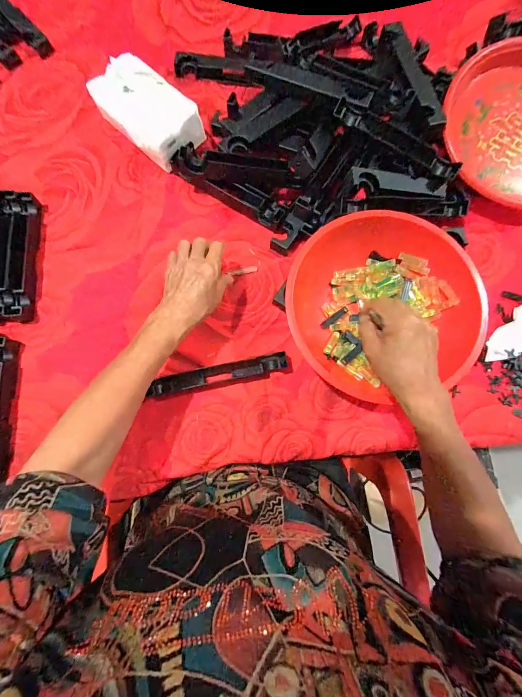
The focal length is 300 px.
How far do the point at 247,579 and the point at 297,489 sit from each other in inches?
6.88

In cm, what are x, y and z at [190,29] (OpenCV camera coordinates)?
(-12.6, -57.3, 54.0)

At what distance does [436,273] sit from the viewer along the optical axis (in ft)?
1.396

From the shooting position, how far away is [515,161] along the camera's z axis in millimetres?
476

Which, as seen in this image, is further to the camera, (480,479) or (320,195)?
(320,195)

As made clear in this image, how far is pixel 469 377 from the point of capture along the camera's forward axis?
1.443 ft

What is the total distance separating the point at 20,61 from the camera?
1.755 ft

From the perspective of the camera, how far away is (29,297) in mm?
441

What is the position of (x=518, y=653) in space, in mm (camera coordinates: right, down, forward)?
(171, 202, 199)

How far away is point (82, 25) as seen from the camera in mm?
541

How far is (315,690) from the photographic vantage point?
0.159 meters

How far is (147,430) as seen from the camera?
40.2 centimetres

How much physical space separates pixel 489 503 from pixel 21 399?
585 millimetres

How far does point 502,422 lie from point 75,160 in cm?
78.5

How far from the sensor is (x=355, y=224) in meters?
0.430

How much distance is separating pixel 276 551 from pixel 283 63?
63.8 centimetres

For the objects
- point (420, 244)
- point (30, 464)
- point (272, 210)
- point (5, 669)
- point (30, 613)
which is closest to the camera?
point (5, 669)

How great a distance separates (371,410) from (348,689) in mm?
295

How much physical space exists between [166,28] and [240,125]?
28.5cm

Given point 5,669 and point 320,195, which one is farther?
point 320,195

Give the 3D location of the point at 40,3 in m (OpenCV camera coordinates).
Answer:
(-0.410, -0.640, 0.556)

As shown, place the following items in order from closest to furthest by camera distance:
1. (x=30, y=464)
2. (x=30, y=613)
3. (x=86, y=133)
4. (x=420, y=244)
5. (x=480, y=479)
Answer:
1. (x=30, y=613)
2. (x=30, y=464)
3. (x=480, y=479)
4. (x=420, y=244)
5. (x=86, y=133)

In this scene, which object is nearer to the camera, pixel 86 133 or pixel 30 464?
pixel 30 464
